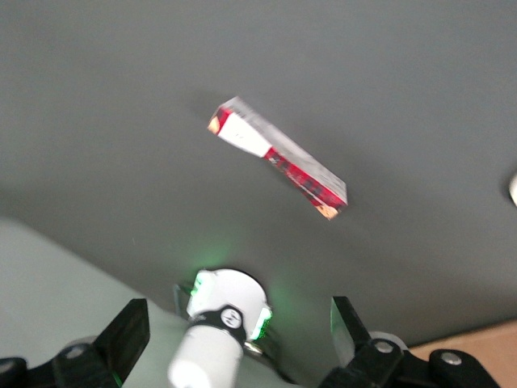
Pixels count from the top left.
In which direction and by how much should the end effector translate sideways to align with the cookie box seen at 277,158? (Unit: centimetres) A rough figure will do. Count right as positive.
4
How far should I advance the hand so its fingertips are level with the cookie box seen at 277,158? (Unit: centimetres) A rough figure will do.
31
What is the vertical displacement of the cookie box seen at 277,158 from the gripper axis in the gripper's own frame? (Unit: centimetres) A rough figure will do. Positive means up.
6
